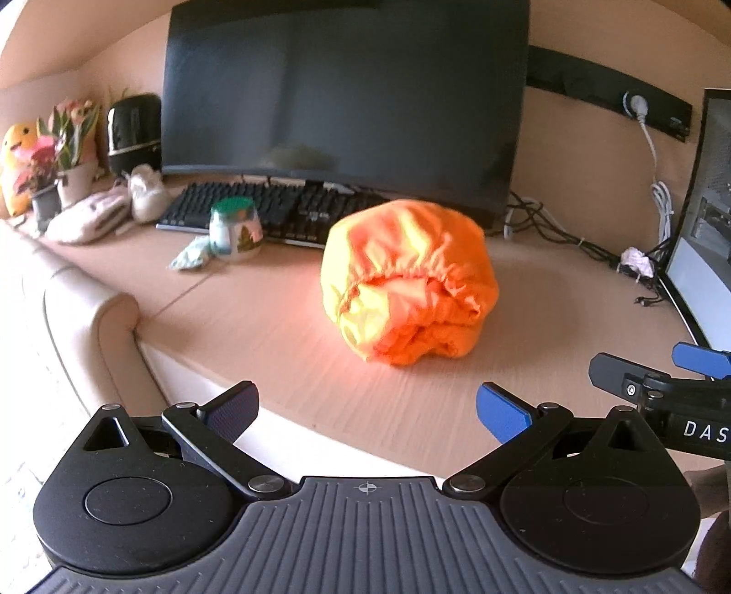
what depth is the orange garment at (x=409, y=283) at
32.2 centimetres
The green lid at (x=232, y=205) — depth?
44.9 centimetres
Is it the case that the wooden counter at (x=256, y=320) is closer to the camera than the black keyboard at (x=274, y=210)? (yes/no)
Yes
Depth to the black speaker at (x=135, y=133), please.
71.8 centimetres
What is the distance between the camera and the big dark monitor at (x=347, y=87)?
44.0 centimetres
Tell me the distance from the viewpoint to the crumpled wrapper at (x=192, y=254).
45.9 centimetres
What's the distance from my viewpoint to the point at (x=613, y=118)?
43.9 centimetres
